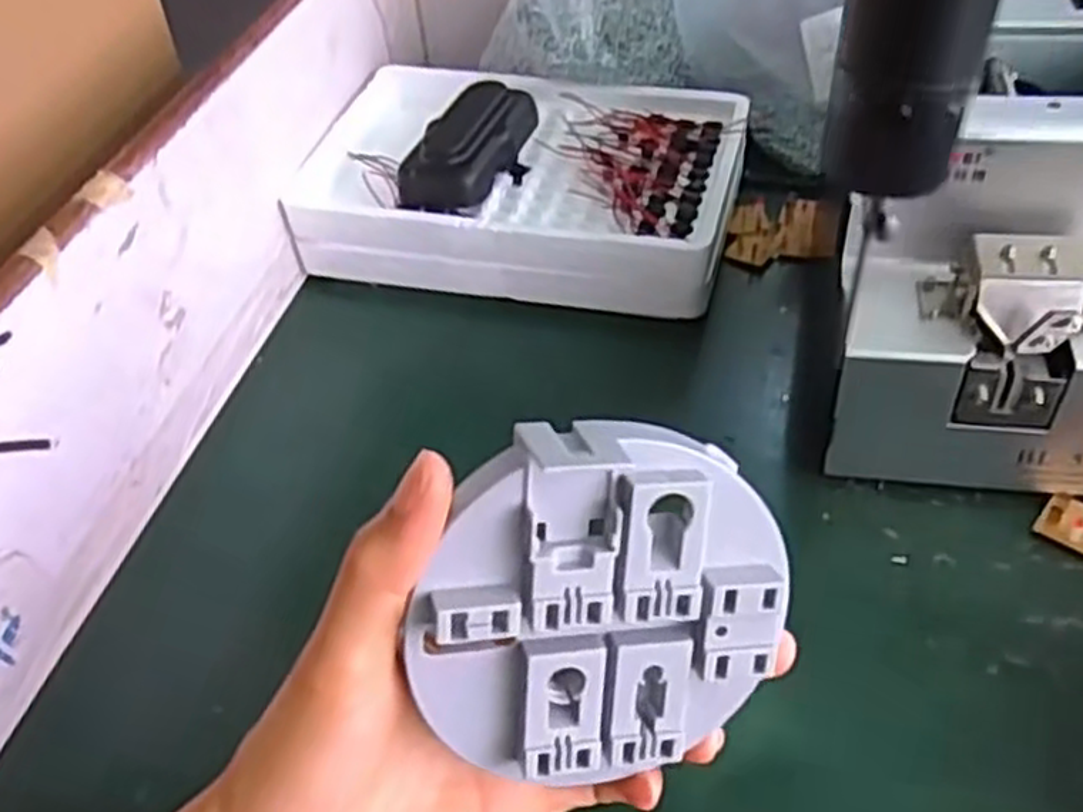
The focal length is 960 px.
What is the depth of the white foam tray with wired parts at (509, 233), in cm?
55.4
